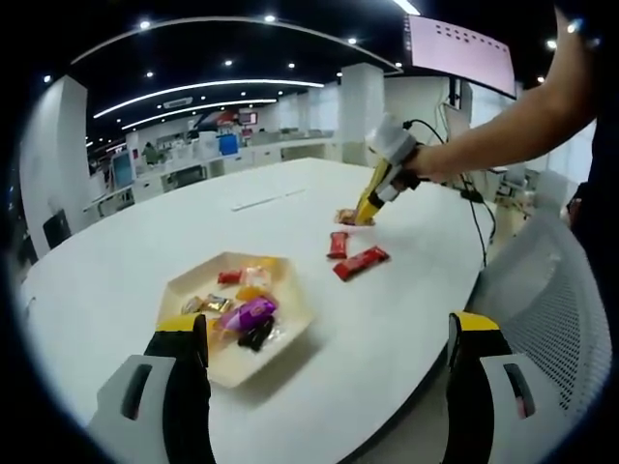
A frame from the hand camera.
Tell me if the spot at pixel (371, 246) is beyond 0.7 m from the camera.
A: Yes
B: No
B
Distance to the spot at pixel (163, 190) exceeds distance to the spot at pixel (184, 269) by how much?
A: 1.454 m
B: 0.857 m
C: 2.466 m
A
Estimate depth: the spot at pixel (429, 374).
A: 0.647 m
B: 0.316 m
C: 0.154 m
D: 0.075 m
C
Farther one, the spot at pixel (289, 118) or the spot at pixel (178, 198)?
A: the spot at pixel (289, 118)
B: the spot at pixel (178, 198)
A
